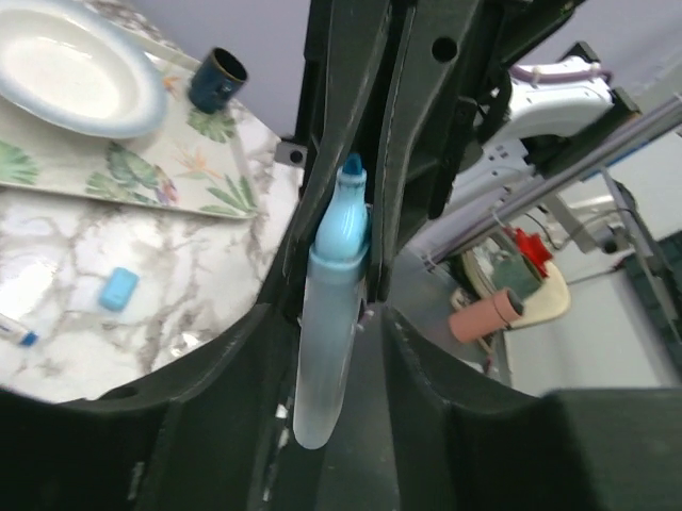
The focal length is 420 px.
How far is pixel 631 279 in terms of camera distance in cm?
245.4

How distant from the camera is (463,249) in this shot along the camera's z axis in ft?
3.01

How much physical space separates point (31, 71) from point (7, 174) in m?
0.13

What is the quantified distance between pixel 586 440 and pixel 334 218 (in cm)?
8.0

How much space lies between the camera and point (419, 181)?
0.16 metres

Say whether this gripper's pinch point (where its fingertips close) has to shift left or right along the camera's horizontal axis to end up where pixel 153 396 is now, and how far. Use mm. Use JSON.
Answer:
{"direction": "left", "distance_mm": 25}

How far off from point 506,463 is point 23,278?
43.5cm

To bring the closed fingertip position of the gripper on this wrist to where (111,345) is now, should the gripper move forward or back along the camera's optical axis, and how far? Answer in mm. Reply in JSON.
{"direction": "forward", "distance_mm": 234}

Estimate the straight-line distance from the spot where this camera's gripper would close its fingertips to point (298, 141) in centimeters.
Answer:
8.1

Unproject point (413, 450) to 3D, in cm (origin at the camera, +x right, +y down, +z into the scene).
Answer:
(1.2, 3.3, 7.3)

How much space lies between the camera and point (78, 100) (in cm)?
46.6

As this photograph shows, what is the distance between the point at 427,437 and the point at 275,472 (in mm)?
428

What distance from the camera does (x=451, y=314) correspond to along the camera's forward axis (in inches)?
34.68

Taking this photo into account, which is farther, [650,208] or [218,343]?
[650,208]

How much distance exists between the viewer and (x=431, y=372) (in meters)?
0.09

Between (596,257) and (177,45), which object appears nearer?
(177,45)

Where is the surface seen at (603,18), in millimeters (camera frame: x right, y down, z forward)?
(417, -389, 662)

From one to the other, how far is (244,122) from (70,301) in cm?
43.7

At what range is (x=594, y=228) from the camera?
0.82 metres

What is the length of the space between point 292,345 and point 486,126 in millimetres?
362

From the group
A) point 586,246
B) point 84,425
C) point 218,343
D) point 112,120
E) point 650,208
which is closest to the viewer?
point 84,425

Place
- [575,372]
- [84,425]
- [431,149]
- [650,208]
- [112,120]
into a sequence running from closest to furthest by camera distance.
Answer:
[84,425] < [431,149] < [112,120] < [575,372] < [650,208]

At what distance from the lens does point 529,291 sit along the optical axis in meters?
0.94

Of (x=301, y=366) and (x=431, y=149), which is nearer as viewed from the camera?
(x=301, y=366)

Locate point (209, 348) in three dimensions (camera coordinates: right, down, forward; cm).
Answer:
(-3.2, 2.1, 10.0)

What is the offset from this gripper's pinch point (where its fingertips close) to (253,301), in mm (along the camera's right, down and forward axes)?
(-109, 33, 380)

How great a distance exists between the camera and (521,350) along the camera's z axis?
8.709ft
